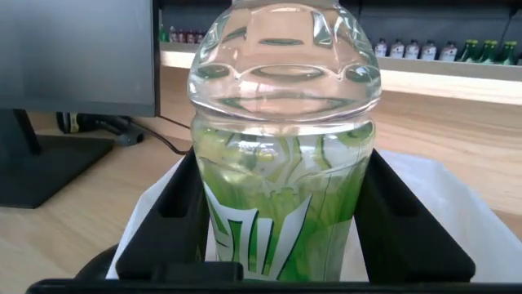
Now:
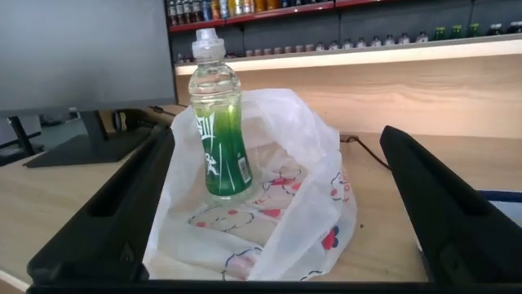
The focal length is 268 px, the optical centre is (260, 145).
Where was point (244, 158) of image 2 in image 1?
out of view
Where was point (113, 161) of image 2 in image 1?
[35, 206]
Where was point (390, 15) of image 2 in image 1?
[417, 16]
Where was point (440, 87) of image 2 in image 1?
out of view
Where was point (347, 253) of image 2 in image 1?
out of view
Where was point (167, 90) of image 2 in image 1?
[147, 91]
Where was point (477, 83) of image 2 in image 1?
out of view
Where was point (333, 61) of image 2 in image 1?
[489, 94]
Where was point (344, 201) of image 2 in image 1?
out of view
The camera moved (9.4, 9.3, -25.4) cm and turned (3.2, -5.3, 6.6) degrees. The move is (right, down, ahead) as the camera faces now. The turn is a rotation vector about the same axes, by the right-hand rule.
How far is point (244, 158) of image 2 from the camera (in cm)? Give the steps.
In image 1: out of view, so can't triangulate
Depth by eye ≈ 40.3 cm
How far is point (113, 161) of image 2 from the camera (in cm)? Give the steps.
In image 1: (35, 206)
Lens distortion: small
Corrected for the turn = (35, 206) rotated by (-3.2, 5.3, -6.6) degrees = (80, 240)
Parallax in y = 240 − 161 = 79 px
Pixels from centre = 240 − 145 = 95 px
Depth = (focal length × move down − pixels from centre × move ahead) / parallax = (268 × 9.3 − 95 × (-25.4)) / 79 = (2492.4 − (-2413)) / 79 = 4905.4 / 79 = 62.1 cm
